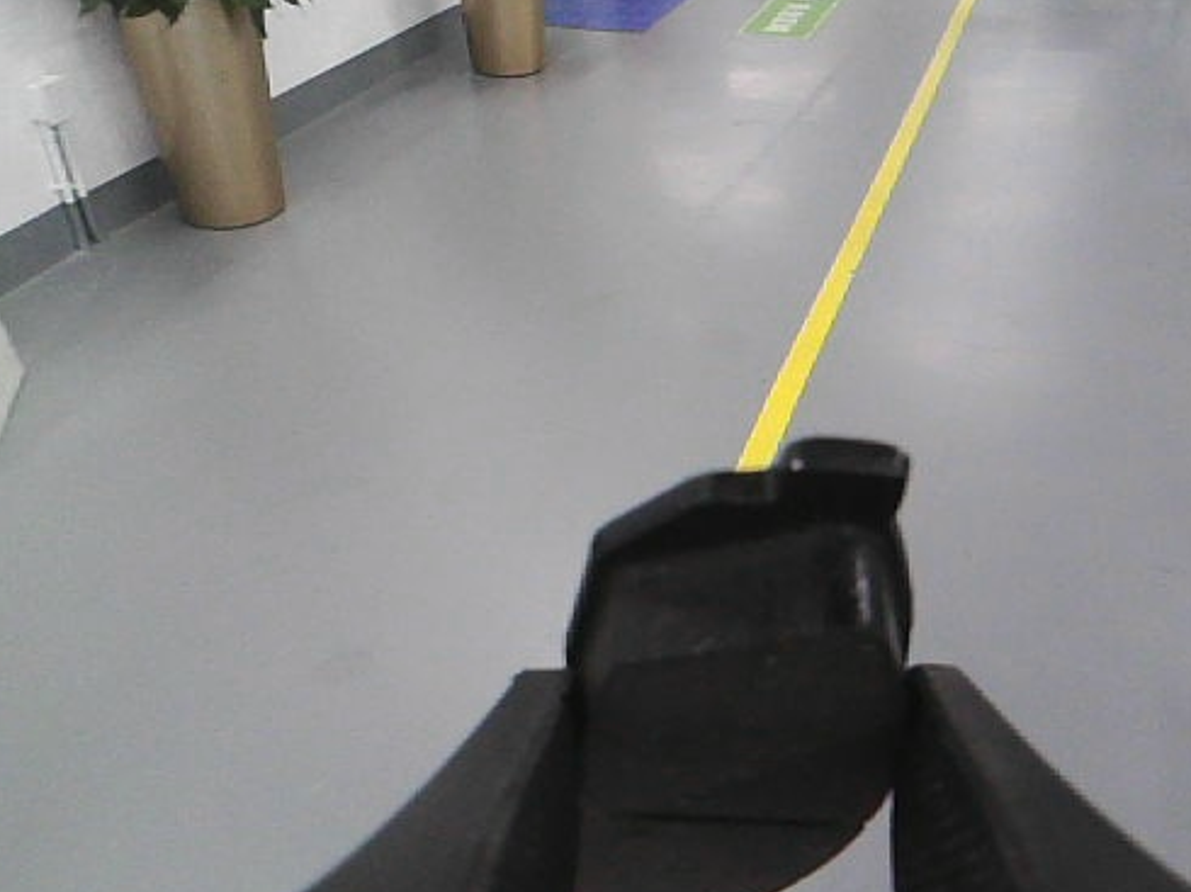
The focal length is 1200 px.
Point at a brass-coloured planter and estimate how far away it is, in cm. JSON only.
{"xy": [200, 71], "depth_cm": 266.0}
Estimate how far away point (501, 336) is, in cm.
241.1
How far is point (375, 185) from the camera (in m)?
3.10
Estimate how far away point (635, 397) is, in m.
2.21
